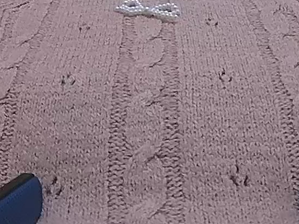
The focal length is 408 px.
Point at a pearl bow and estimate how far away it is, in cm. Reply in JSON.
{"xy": [149, 10], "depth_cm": 22.3}
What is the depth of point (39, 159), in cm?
14.6
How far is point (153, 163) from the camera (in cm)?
14.7
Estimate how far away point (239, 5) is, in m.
0.23
